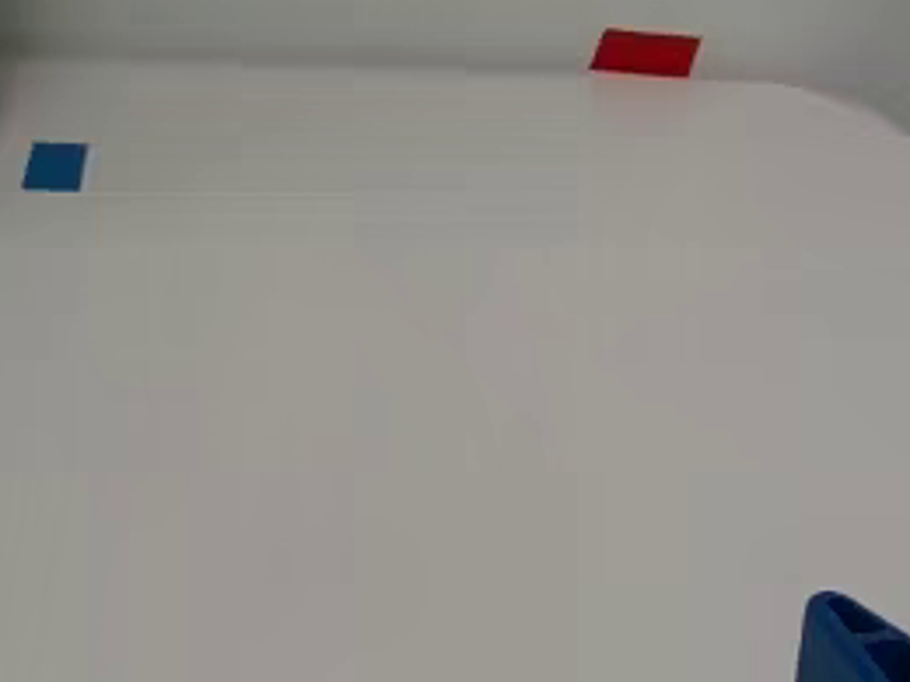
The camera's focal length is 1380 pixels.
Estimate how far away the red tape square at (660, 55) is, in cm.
62.9
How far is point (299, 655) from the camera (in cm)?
27.3
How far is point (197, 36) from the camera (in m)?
0.560
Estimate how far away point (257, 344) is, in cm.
37.4
